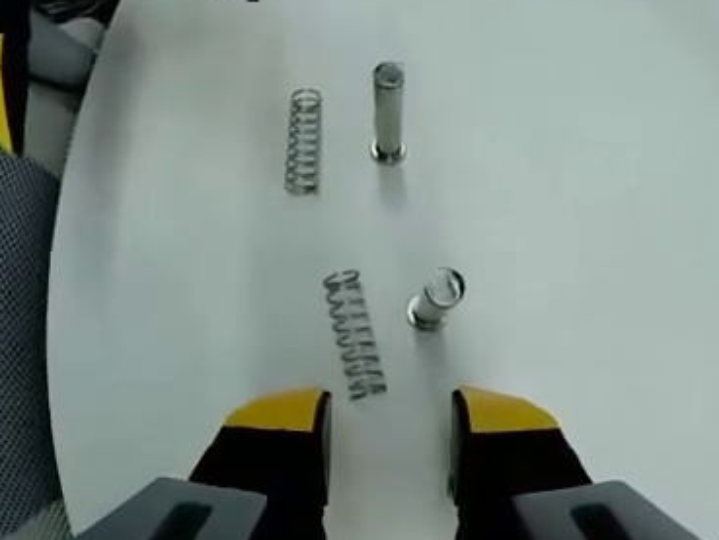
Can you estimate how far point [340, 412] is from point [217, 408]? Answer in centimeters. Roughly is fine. Approximately 5 cm
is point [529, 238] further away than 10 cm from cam Yes
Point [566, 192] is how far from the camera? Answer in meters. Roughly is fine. Approximately 0.18 m
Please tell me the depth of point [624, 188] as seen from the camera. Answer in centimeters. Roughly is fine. Approximately 18 cm
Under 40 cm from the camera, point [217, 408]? Yes
